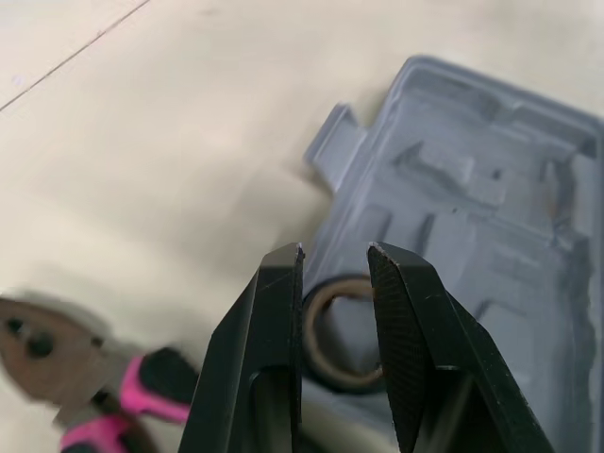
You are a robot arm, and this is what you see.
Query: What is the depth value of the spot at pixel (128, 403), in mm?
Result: 116 mm
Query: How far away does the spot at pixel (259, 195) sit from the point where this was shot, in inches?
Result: 7.1 in
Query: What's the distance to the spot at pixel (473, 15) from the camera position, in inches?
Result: 11.4 in
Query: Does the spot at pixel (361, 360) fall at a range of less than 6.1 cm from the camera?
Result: No
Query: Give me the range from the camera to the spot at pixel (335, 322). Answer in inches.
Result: 5.4 in
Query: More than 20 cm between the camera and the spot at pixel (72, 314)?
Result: No
